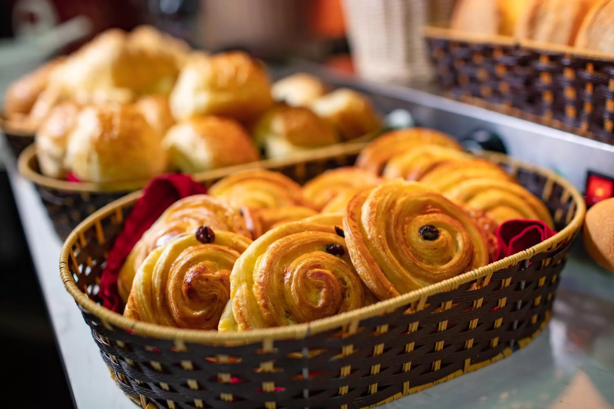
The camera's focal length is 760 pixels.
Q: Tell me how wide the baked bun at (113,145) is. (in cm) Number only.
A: 9
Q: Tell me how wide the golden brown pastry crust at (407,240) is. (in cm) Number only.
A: 10
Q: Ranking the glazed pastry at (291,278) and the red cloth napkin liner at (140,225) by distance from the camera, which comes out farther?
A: red cloth napkin liner
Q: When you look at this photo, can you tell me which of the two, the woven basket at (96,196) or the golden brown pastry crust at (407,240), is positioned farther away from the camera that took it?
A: woven basket
